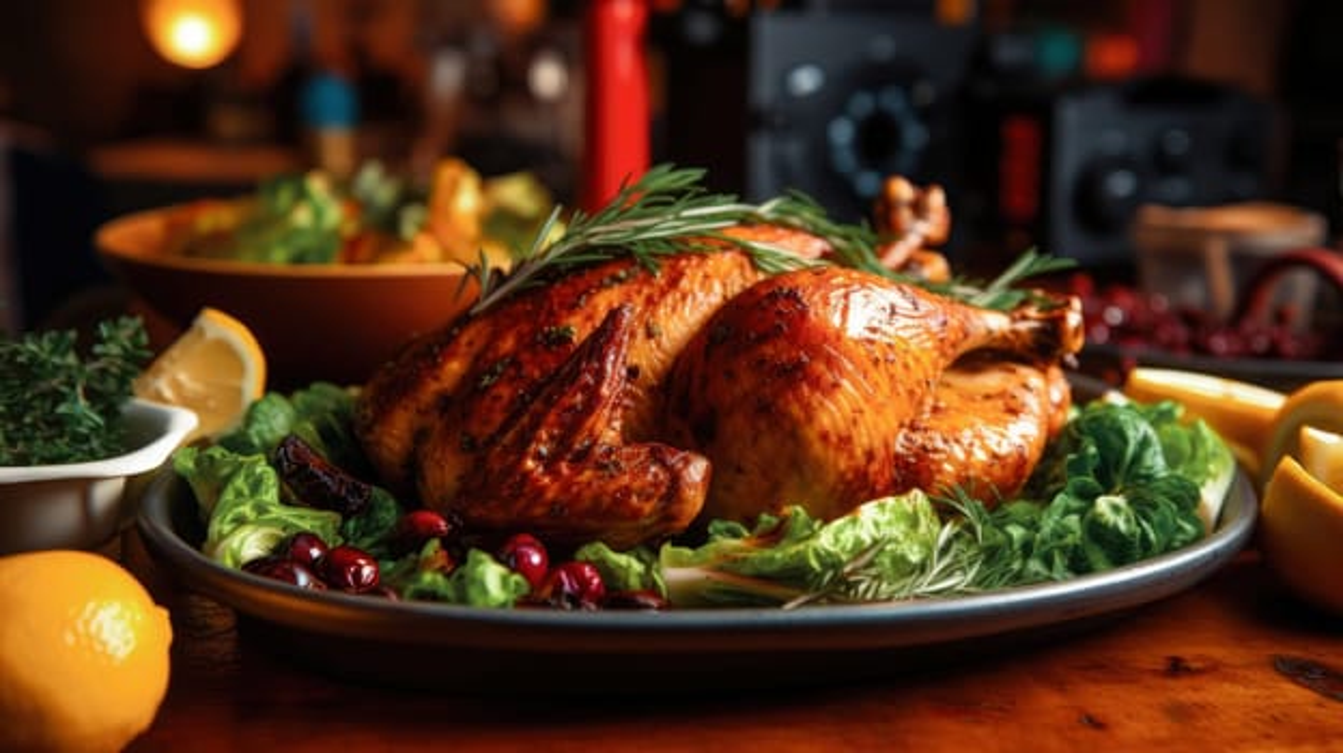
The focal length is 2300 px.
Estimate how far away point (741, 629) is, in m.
0.792
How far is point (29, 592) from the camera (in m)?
0.769
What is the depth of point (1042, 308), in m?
1.005
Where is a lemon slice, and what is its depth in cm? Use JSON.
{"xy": [1214, 405], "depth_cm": 104.9}
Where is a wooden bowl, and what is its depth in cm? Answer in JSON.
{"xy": [287, 300], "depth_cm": 117.6}
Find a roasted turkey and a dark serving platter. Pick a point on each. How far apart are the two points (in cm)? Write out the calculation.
Roasted turkey: at (711, 394), depth: about 90.6 cm
Dark serving platter: at (655, 633), depth: about 79.0 cm
Offset across the image: about 8.4 cm
Depth offset = 90.6 - 79.0 = 11.6 cm
Straight-line distance = sqrt(offset across the image^2 + depth offset^2) = sqrt(8.4^2 + 11.6^2) = 14.3 cm
